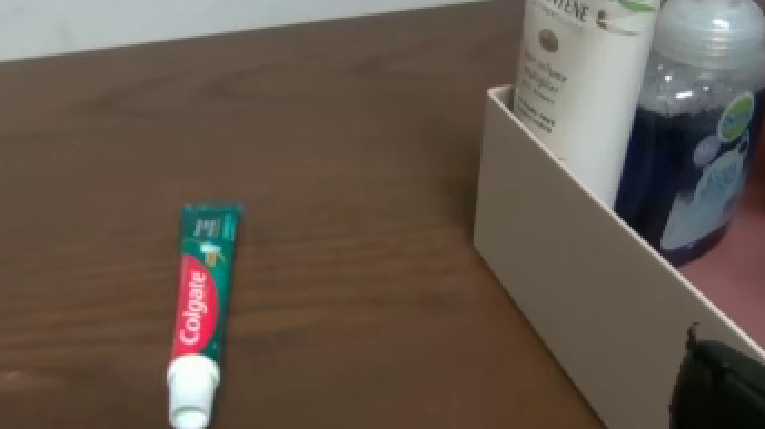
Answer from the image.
<question>If the photo is flipped horizontally, on which side of the bottle near (706, 90) would the toothpaste tube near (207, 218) appear: left or right?</question>
<answer>Right.</answer>
<question>Would turning the camera to the left make the toothpaste tube drift toward the edge of the frame?</question>
<answer>No.</answer>
<question>If you swept your eyes up from the bottom edge of the picture, which of the toothpaste tube or the bottle near (706, 90) would you come to first?</question>
<answer>The toothpaste tube.</answer>
<question>If a banner gradually covered the image from the bottom up, which of the bottle near (706, 90) or the toothpaste tube would be hidden first?</question>
<answer>The toothpaste tube.</answer>
